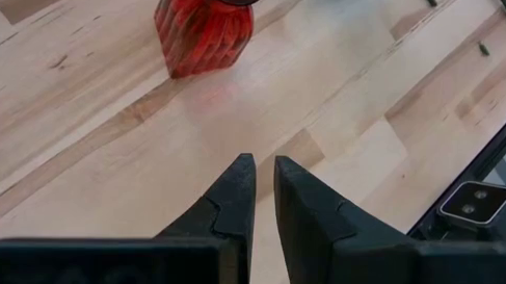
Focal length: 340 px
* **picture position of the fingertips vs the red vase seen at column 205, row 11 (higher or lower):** Lower.
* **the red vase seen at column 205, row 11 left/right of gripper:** Left.
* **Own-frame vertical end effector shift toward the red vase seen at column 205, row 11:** Up.
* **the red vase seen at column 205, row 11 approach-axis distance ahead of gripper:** 8.6 cm.
